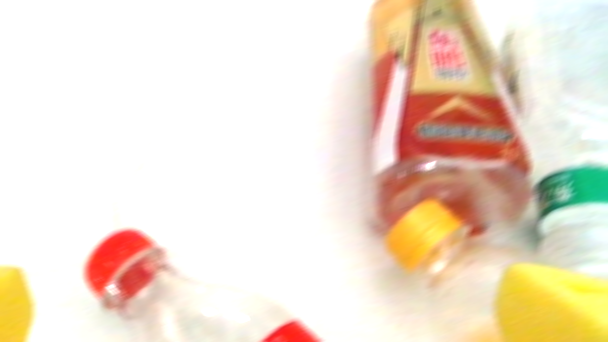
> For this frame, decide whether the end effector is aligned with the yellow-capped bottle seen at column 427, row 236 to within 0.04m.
no
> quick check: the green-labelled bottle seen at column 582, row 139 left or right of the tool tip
right
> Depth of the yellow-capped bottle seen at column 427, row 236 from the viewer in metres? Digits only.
0.182
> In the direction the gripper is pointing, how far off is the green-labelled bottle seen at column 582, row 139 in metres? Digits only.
0.111
